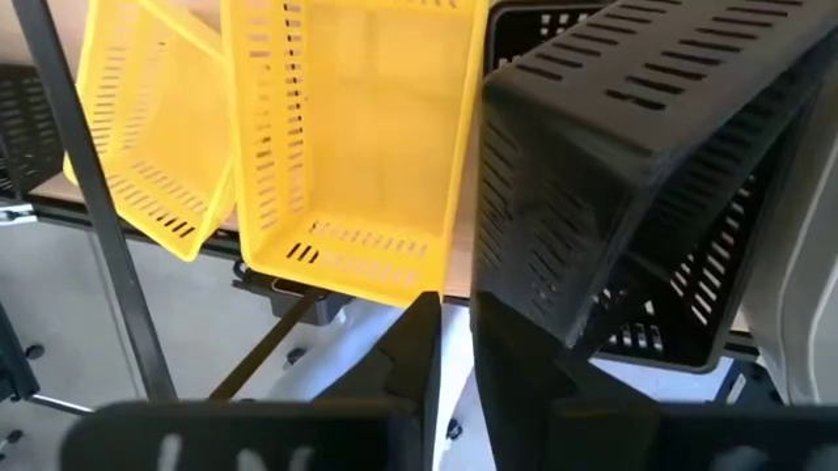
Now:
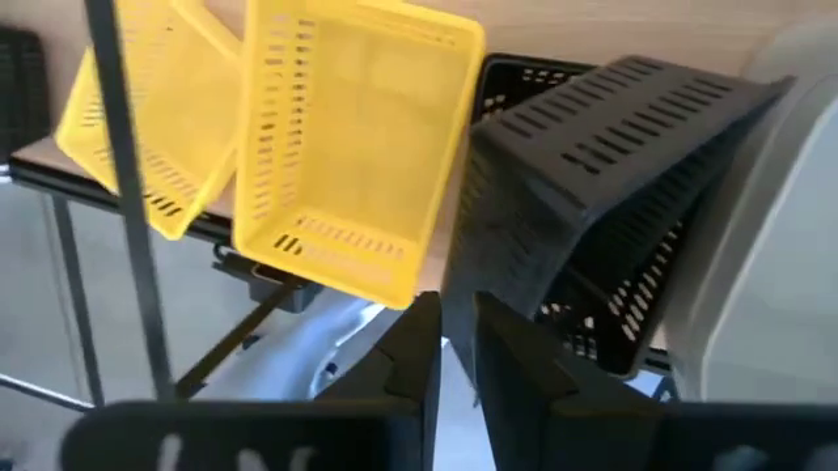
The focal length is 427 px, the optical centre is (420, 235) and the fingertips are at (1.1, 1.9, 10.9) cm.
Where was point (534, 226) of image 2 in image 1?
[580, 193]
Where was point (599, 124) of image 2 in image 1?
[652, 49]
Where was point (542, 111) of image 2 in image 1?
[572, 48]
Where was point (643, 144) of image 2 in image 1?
[719, 63]
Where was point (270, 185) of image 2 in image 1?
[274, 191]
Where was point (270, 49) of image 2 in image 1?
[253, 39]
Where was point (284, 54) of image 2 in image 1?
[271, 44]
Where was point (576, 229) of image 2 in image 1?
[643, 185]
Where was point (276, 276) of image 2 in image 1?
[296, 289]
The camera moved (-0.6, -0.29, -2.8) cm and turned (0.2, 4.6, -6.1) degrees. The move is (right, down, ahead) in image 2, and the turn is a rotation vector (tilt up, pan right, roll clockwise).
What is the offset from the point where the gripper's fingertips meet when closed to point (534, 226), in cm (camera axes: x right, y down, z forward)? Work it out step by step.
Match in image 1: (580, 193)
Lens distortion: small
Corrected for the turn = (580, 193) rotated by (-0.2, -4.6, 6.1) degrees = (545, 211)
Parallax in y = 211 - 226 = -15 px
Pixels from centre = 211 - 235 = -24 px
Depth = (focal length × move down - pixels from centre × move ahead) / parallax = (427 × (-0.29) - (-24) × (-2.8)) / (-15) = (-123.83 - 67.2) / (-15) = -191.03 / (-15) = 12.7 cm
Right of the camera = (x - centre x) × depth / focal length = (534 - 420) × 12.7 / 427 = 3.4 cm
Down from the camera = (y - centre y) × depth / focal length = (226 - 235) × 12.7 / 427 = -0.3 cm
Offset = (right, down, depth) - fingertips = (3.4, -0.3, 12.7) - (1.1, 1.9, 10.9) = (2.3, -2.2, 1.8) cm
If I closed now, would that point be between the fingertips? no
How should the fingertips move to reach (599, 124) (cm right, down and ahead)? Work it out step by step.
Match in image 1: (652, 49)
Lens distortion: small
Corrected for the turn = (652, 49) rotated by (-0.2, -4.6, 6.1) degrees = (626, 81)
Parallax in y = 81 - 124 = -43 px
Pixels from centre = 81 - 235 = -154 px
Depth = (focal length × move down - pixels from centre × move ahead) / parallax = (427 × (-0.29) - (-154) × (-2.8)) / (-43) = (-123.83 - 431.2) / (-43) = -555.03 / (-43) = 12.9 cm
Right of the camera = (x - centre x) × depth / focal length = (599 - 420) × 12.9 / 427 = 5.4 cm
Down from the camera = (y - centre y) × depth / focal length = (124 - 235) × 12.9 / 427 = -3.4 cm
Offset = (right, down, depth) - fingertips = (5.4, -3.4, 12.9) - (1.1, 1.9, 10.9) = (4.3, -5.3, 2.0) cm
If I closed now, would that point be between the fingertips? no
